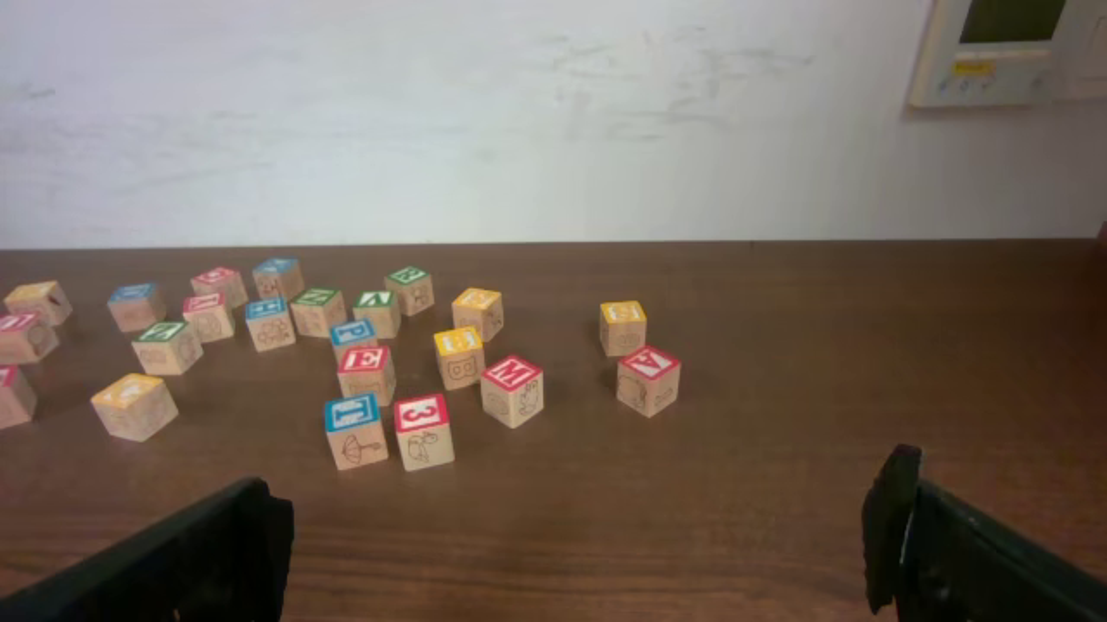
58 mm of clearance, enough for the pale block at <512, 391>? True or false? True.
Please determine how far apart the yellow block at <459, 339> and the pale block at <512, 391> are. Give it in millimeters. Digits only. 72
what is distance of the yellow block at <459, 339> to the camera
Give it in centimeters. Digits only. 40.2
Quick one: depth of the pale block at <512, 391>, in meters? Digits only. 0.351
